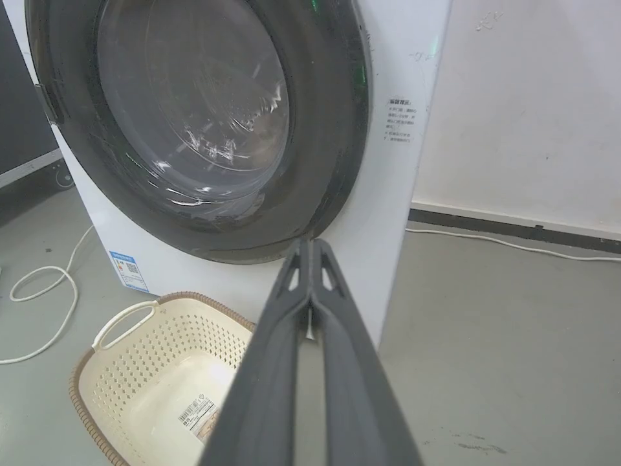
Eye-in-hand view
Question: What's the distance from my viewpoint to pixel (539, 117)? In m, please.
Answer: The camera is 0.768 meters from pixel (539, 117).

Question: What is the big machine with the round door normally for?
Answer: Washing clothes

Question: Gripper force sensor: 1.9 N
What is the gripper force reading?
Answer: 1.9 N

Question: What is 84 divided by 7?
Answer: 12

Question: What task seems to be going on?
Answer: Probably doing laundry

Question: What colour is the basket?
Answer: The basket is cream with a brown rim.

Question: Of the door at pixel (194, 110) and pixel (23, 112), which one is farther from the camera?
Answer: The farther one is pixel (23, 112).

